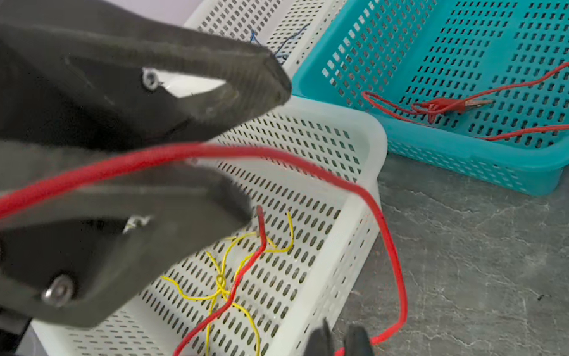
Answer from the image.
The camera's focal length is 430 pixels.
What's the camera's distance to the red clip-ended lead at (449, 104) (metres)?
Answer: 0.409
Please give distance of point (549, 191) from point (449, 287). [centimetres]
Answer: 10.8
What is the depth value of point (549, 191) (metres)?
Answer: 0.325
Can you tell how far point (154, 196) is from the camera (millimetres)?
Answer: 88
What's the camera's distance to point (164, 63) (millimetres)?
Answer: 110
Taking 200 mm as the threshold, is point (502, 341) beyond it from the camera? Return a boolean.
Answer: true
